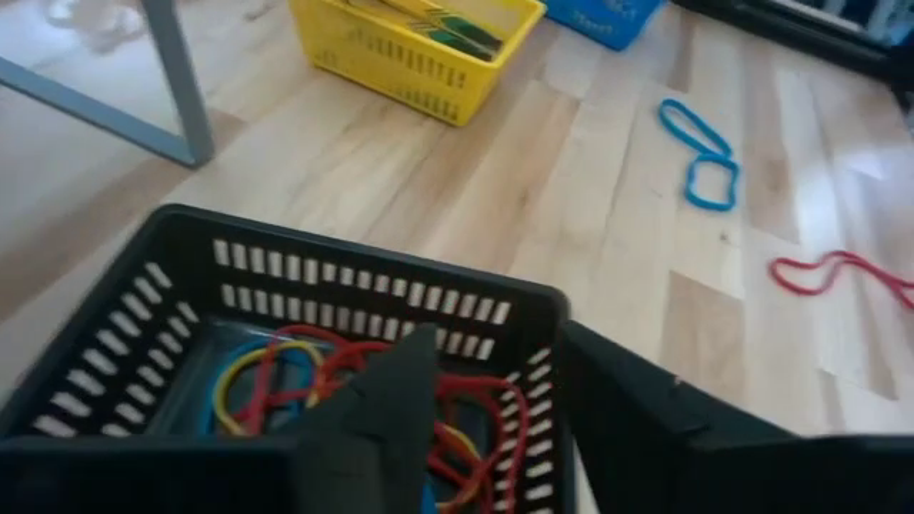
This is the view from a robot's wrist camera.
In the image from the wrist camera, what shift lines the gripper up on the yellow bin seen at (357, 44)? Measure in mm. Answer in JSON. Count right and down as positive. Answer: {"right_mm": -76, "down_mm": -85}
how far do I still have to push forward to be even with the yellow bin
Measure in mm. Answer in JSON. Answer: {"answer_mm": 226}
